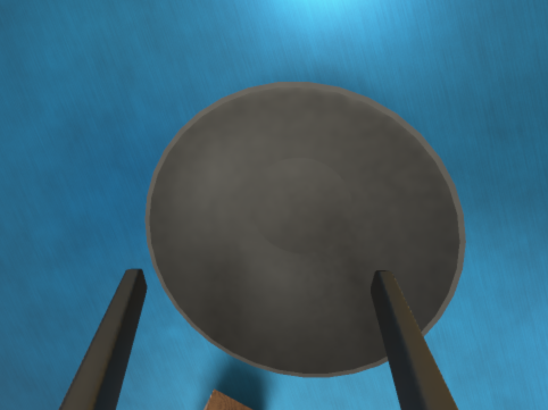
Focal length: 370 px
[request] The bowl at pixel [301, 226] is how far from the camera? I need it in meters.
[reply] around 0.277m
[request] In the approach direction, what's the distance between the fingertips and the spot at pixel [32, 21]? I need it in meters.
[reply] around 0.206m
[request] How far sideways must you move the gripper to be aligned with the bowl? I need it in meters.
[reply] 0.033m to the right
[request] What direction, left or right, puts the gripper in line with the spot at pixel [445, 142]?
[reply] right
